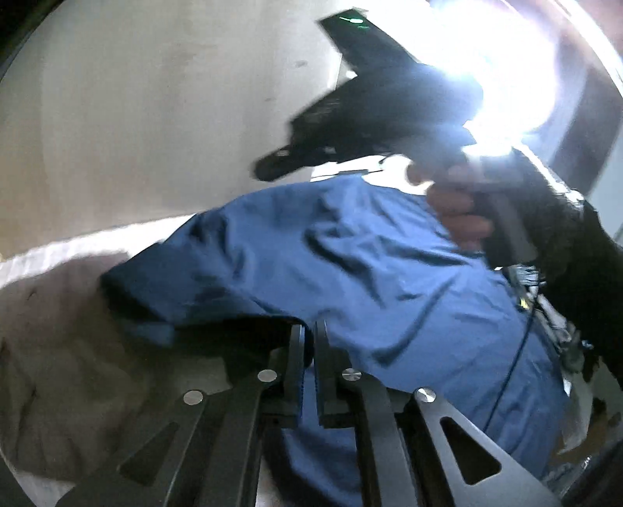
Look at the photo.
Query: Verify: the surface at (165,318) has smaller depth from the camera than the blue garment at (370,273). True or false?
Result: true
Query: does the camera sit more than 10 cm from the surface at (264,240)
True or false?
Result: true
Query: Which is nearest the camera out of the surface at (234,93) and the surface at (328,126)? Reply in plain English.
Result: Of the surface at (328,126) and the surface at (234,93), the one nearer the lens is the surface at (328,126).
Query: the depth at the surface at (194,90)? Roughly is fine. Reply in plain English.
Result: The distance from the camera to the surface at (194,90) is 19 cm.
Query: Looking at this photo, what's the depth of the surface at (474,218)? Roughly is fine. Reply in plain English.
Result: Along the camera's viewing axis, the surface at (474,218) is 11 cm out.
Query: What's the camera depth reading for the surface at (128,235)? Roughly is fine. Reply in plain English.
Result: From the viewpoint of this photo, the surface at (128,235) is 25 cm away.
